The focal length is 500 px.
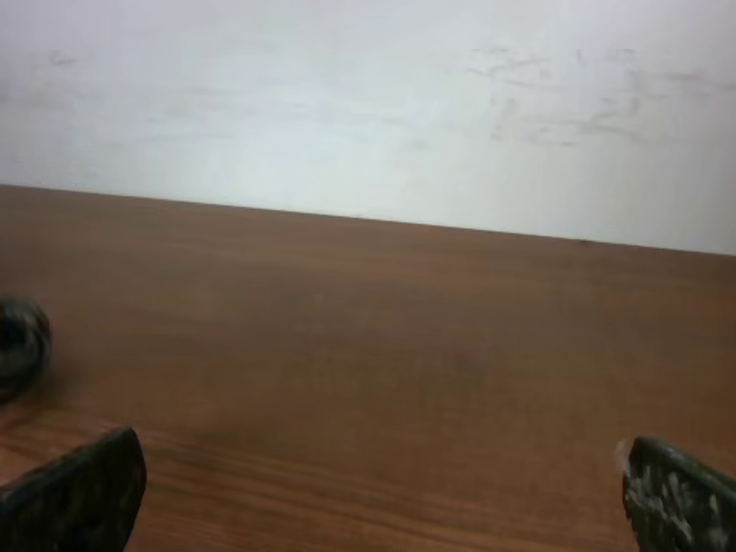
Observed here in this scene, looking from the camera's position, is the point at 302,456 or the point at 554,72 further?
the point at 554,72

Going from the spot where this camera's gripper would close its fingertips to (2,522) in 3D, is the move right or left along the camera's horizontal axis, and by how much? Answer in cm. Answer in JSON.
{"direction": "left", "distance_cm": 4.9}

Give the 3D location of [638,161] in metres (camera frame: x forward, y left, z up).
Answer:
(0.545, -0.305, 0.129)

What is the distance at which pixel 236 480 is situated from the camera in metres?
0.30

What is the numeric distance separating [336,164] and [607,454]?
17.54 inches

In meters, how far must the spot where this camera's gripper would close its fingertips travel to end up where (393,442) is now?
0.24

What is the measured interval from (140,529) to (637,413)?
0.33m

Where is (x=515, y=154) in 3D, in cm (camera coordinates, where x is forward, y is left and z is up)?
(57.1, -17.3, 14.2)

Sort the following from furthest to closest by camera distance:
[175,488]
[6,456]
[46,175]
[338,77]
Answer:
[46,175] → [338,77] → [6,456] → [175,488]

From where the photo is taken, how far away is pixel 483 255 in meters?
0.56

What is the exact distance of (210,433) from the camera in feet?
1.08

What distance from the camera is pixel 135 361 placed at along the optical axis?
0.39 meters

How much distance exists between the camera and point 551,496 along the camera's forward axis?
0.29 m

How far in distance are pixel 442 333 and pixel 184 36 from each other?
464 mm

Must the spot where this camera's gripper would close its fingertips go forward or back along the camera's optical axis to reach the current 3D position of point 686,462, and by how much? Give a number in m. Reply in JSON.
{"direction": "back", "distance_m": 0.018}

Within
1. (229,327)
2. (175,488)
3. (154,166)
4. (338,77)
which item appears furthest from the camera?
(154,166)

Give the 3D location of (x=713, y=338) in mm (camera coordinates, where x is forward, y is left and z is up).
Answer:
(426, -307, -55)

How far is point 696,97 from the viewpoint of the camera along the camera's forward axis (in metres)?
0.50

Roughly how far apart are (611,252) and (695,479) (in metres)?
0.56

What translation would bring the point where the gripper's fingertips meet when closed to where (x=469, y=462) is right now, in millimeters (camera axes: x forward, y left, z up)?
(214, -60, -82)

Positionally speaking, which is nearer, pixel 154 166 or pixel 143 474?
pixel 143 474

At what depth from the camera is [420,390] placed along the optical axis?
1.199 feet

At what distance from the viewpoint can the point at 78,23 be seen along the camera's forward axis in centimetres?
61.1

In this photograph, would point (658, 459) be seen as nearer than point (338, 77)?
Yes

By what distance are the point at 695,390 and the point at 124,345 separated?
0.45 metres

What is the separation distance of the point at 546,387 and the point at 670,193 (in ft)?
1.09

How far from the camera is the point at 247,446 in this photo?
0.32 m
